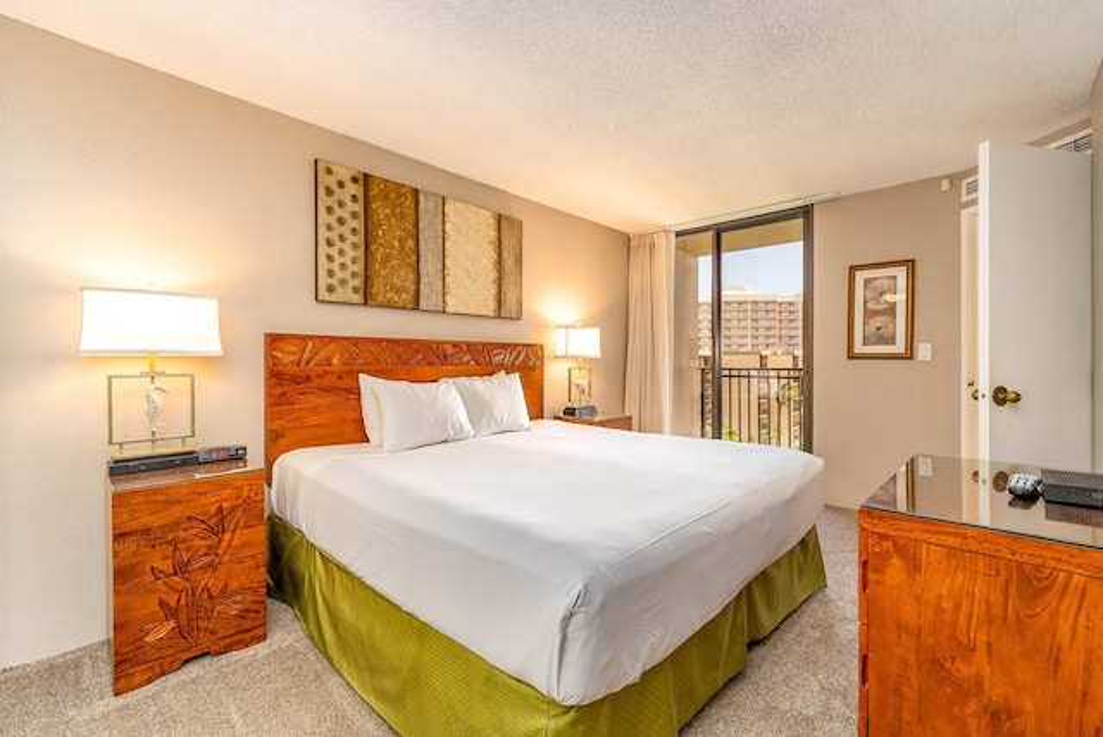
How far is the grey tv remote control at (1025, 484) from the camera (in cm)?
117.7
